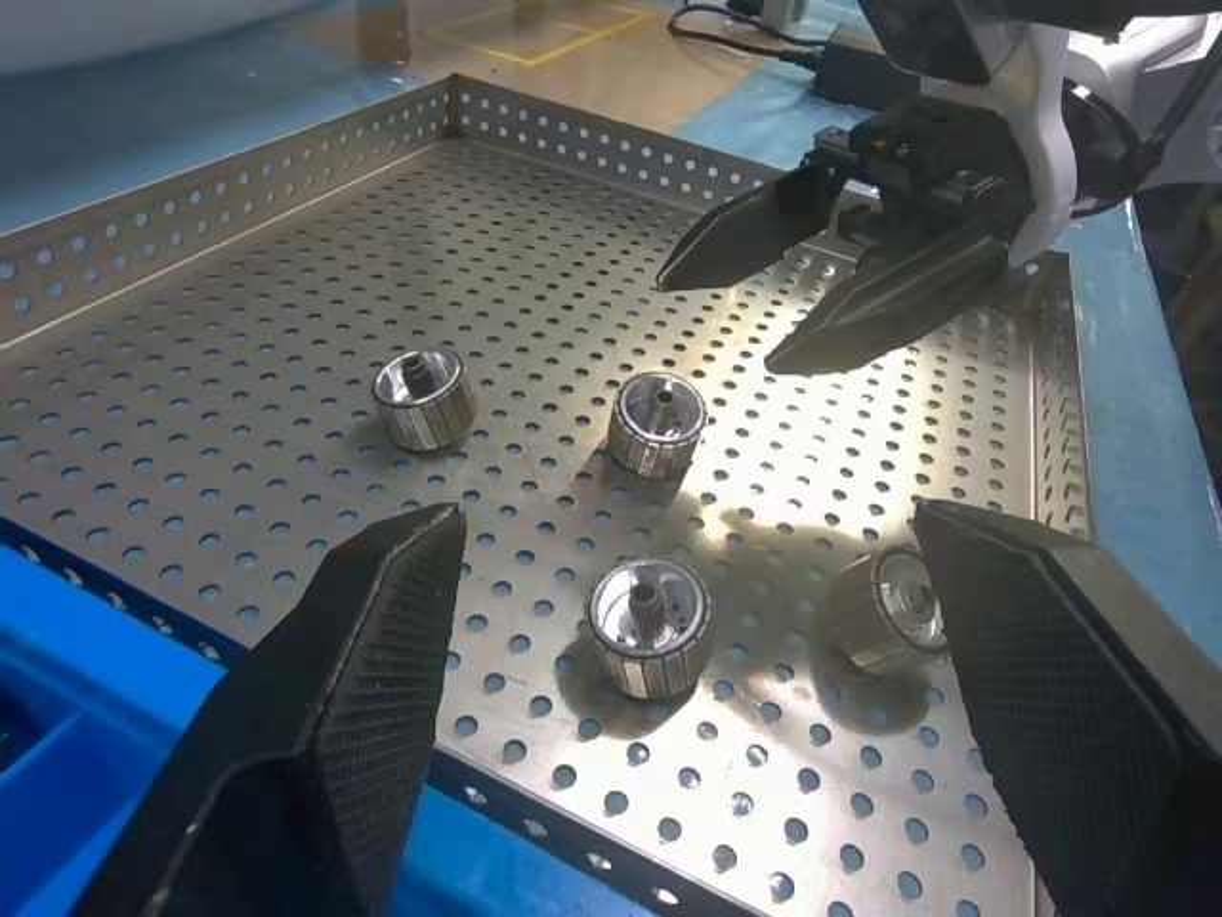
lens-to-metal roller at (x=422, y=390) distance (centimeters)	27.0
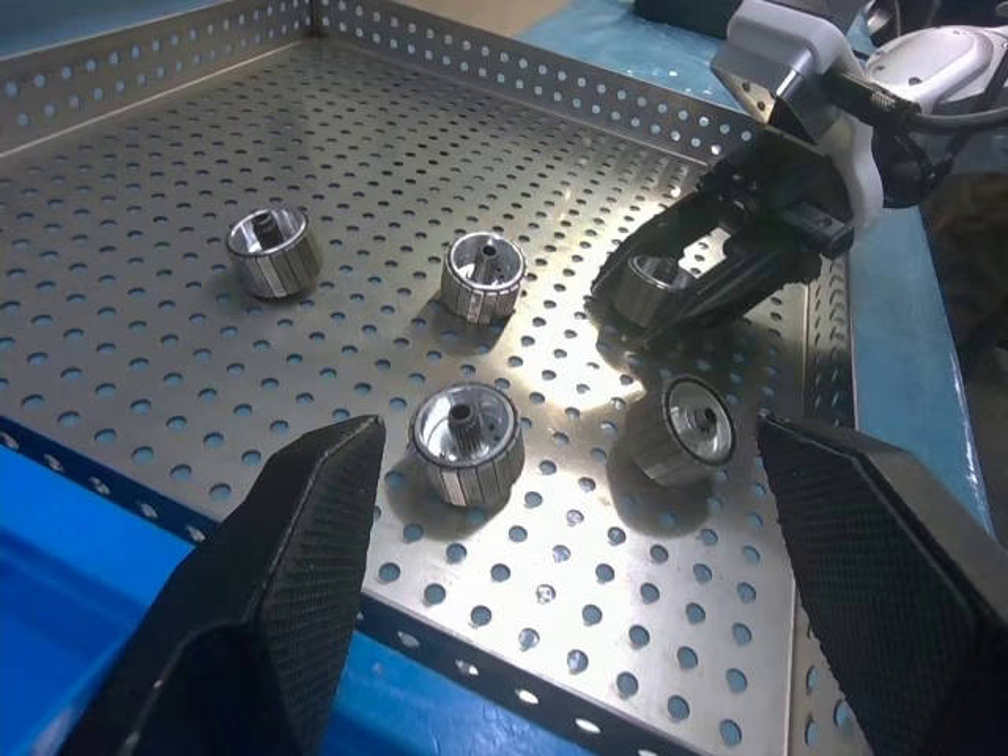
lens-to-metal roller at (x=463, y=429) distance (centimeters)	19.2
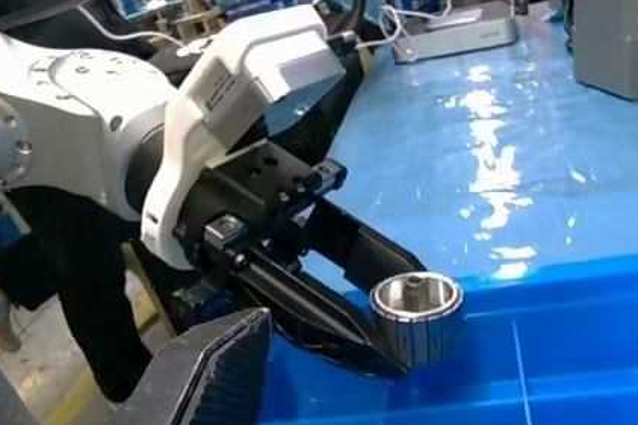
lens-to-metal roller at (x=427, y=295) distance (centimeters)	22.9
